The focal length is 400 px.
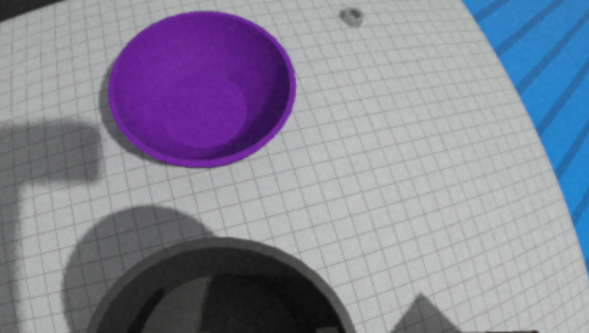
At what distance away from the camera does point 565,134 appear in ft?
0.890

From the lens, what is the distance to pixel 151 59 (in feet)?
0.673

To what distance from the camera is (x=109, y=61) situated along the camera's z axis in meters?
0.222

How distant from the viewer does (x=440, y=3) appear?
11.47 inches

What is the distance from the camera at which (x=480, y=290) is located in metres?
0.209

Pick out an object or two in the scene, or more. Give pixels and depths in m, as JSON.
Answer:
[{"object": "bowl", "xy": [201, 89], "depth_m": 0.219}, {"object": "nut", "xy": [351, 19], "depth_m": 0.255}]

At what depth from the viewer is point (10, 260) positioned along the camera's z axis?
6.62 inches

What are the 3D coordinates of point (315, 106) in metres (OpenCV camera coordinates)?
(0.012, -0.035, 0.232)

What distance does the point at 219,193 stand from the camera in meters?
0.203

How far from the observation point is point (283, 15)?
0.256m

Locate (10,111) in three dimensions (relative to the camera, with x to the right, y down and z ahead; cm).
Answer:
(-16.9, -3.8, 19.9)
